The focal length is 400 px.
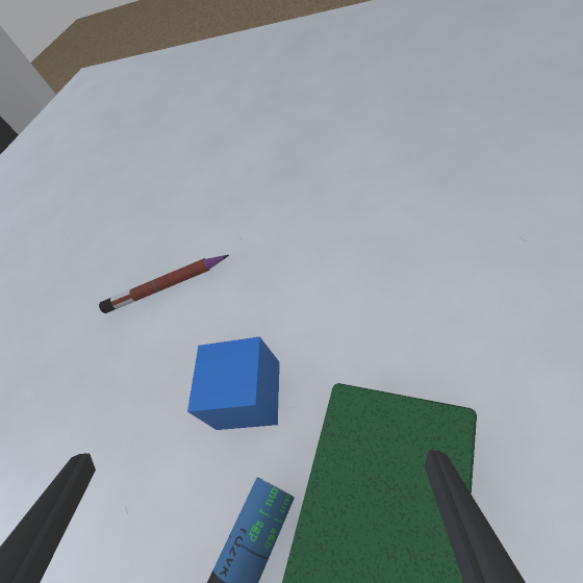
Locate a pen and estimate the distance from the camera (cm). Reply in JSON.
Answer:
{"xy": [159, 283], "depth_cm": 30.8}

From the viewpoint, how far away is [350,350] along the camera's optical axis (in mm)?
237

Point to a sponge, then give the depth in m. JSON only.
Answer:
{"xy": [379, 491], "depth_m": 0.160}

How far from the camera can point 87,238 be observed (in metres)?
0.389

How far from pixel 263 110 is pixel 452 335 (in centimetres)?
32.1

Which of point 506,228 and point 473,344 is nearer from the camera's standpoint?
point 473,344

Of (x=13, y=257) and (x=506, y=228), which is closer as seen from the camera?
(x=506, y=228)

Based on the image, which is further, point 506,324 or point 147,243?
point 147,243

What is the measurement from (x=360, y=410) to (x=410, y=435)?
2.4 centimetres

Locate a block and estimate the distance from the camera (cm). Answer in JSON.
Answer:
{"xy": [235, 384], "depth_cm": 20.8}

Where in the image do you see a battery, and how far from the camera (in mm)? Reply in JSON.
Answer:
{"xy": [253, 535], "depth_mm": 178}

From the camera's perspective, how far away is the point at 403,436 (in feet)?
0.553

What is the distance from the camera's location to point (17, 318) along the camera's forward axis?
1.157 feet

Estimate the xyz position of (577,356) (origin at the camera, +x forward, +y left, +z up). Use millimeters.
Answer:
(198, -143, -33)

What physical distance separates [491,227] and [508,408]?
0.389 feet

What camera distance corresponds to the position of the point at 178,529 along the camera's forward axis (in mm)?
209

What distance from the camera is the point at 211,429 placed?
236 mm

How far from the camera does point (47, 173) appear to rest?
0.501m

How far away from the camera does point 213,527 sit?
0.205m

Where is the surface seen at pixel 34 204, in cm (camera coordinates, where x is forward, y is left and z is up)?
(46.4, 30.0, 10.2)

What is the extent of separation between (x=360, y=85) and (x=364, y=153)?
0.353 ft
